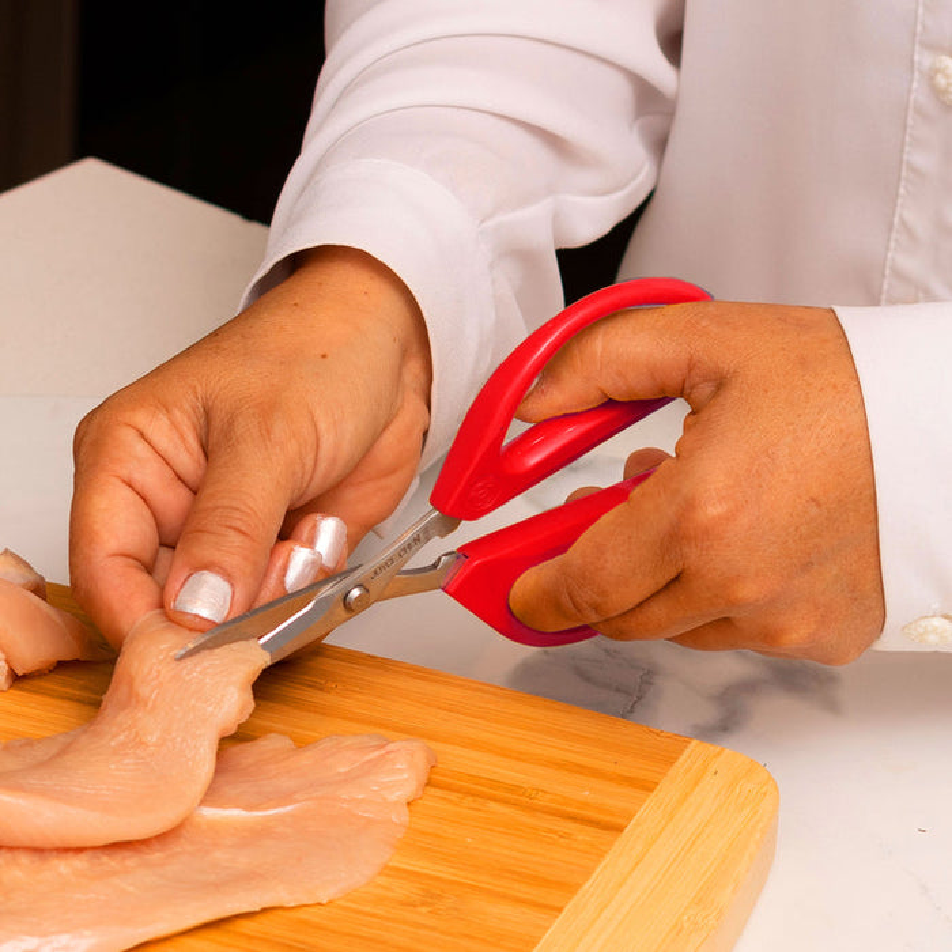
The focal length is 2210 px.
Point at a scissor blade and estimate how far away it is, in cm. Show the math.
Location: (331, 596)
Opposite edges: (176, 656), (459, 522)
Apparent size = √((459 - 176)² + (656 - 522)²) = 313 px
Real size ≈ 7.1 cm
Distance = focal length × real size / apparent size = 2210 × 7.1 / 313 = 50.1 cm
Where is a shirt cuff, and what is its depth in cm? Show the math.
Location: (419, 260)
Opposite edges: (321, 173), (493, 366)
Apparent size = √((493 - 321)² + (366 - 173)²) = 259 px
Real size ≈ 7.1 cm
Distance = focal length × real size / apparent size = 2210 × 7.1 / 259 = 60.6 cm
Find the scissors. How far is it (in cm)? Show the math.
Location: (482, 494)
Opposite edges: (180, 657), (706, 294)
Apparent size = √((706 - 180)² + (657 - 294)²) = 639 px
Real size ≈ 15.1 cm
Distance = focal length × real size / apparent size = 2210 × 15.1 / 639 = 52.2 cm
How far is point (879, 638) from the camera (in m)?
0.521
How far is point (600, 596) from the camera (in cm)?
51.3
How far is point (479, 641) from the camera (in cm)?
57.9
